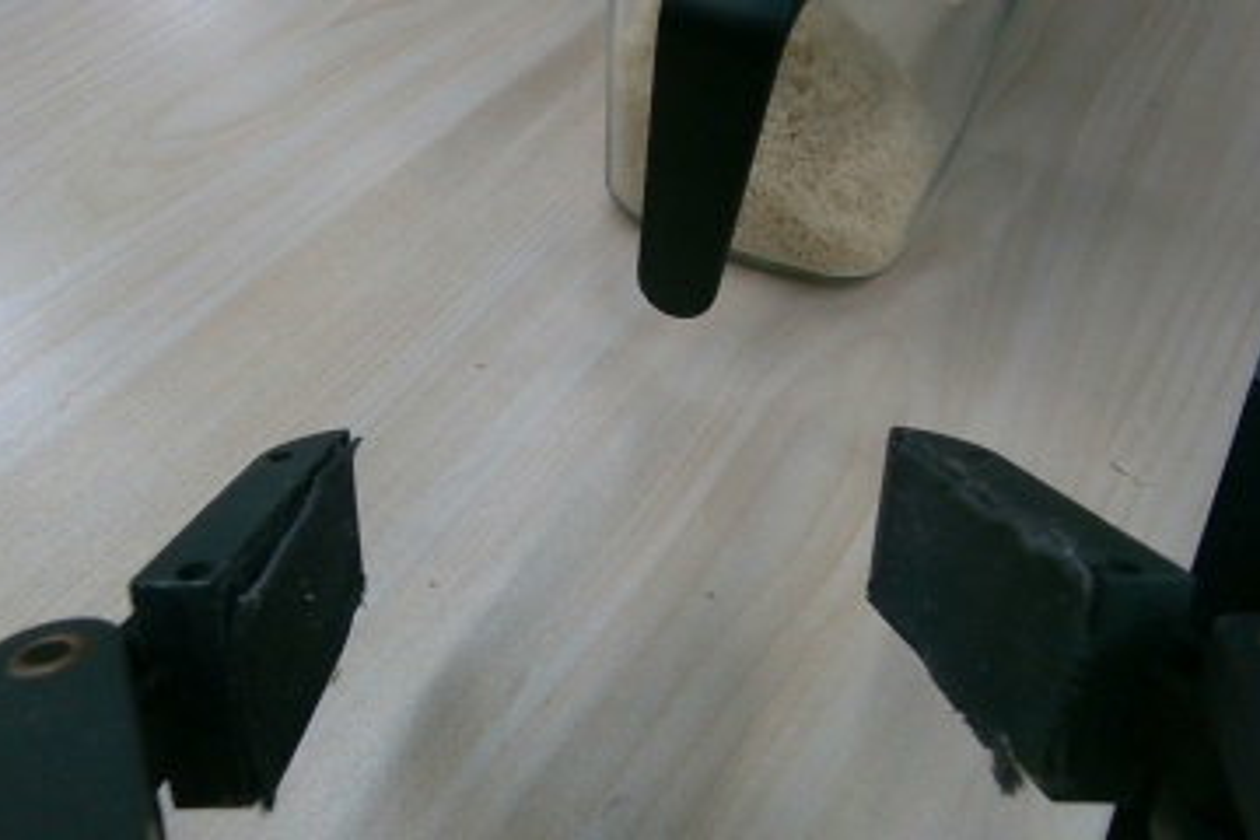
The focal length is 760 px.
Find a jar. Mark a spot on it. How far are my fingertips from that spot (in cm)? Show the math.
Where the fingertips would meet: pixel (625, 470), depth ≈ 11.4 cm
Jar: pixel (813, 113), depth ≈ 14.0 cm
Ahead = object depth − fingertip depth = 14.0 − 11.4 = 2.6 cm
Right of the fingertips ≈ 3.7 cm
Down from the fingertips ≈ -6.4 cm
Straight-line distance = √(ahead² + right² + down²) = √(2.6² + 3.7² + (-6.4)²) = 7.8 cm
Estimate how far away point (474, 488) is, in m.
0.147
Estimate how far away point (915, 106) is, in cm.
13.3
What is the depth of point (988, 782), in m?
0.115
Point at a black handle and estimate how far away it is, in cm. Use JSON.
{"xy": [722, 36], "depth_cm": 10.7}
